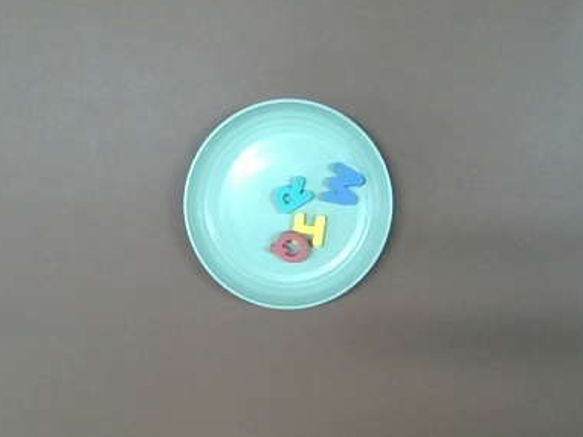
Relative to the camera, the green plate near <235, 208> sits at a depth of 591mm.
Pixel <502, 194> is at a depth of 587mm.
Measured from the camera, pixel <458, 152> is 585mm away.
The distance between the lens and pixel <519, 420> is 605mm.
